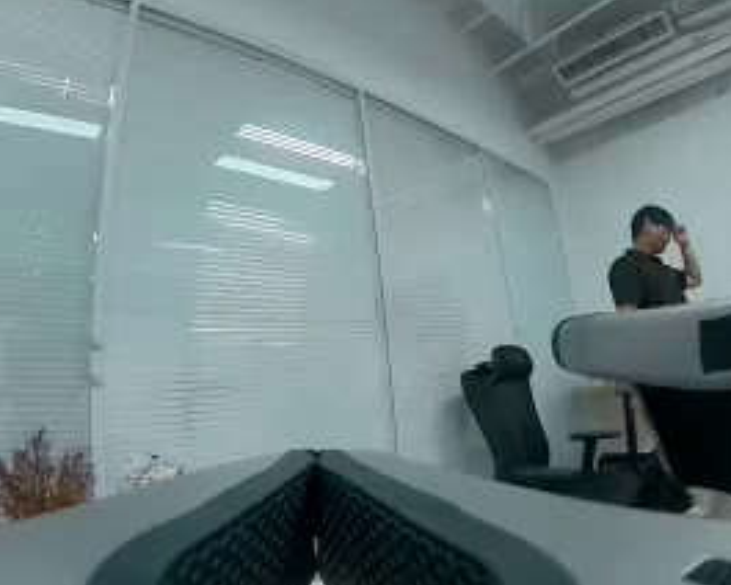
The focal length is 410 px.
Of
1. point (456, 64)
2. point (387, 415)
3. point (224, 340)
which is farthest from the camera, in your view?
point (456, 64)

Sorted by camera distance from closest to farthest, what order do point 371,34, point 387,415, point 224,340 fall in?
point 224,340 → point 387,415 → point 371,34

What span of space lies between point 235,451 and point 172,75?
1275 millimetres

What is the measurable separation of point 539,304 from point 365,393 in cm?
171.2

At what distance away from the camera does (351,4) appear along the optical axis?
2.037 m

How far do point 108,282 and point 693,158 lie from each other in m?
3.971

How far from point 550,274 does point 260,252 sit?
7.821 feet

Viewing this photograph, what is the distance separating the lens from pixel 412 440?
171.1cm

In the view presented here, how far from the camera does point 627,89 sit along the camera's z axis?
9.772 feet

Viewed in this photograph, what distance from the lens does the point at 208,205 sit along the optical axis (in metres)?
1.264

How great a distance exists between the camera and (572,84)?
328.3 cm

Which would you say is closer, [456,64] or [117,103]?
[117,103]

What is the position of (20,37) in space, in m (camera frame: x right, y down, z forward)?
(-1.049, -0.778, 0.880)

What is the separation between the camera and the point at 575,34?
3.223m

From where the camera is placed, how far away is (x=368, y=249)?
1733 mm

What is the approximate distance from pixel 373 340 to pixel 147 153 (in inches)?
42.41

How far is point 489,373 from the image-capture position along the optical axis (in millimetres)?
1838

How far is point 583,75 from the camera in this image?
126.12 inches

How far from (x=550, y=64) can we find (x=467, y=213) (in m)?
2.266

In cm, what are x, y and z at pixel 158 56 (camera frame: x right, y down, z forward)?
(-71.5, -82.7, 120.8)

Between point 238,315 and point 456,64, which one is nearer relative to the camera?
point 238,315

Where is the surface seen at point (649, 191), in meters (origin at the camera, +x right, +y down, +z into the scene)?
(2.345, -0.775, 3.065)

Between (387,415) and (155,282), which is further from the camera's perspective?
(387,415)
